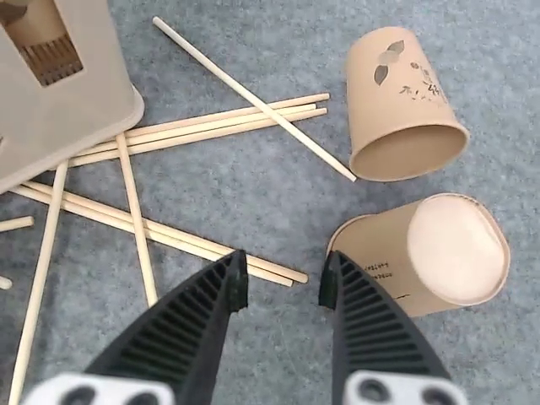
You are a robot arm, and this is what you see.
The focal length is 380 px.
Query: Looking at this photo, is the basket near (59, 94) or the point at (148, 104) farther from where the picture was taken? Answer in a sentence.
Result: Of the basket near (59, 94) and the point at (148, 104), the one sitting further away is the point at (148, 104).
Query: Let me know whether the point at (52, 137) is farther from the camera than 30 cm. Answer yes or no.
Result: No
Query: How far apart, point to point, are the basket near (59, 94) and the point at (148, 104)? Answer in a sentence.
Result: The segment joining the basket near (59, 94) and the point at (148, 104) has a length of 8.6 cm.
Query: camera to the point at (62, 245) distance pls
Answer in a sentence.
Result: The distance between the camera and the point at (62, 245) comes out to 23.3 cm.
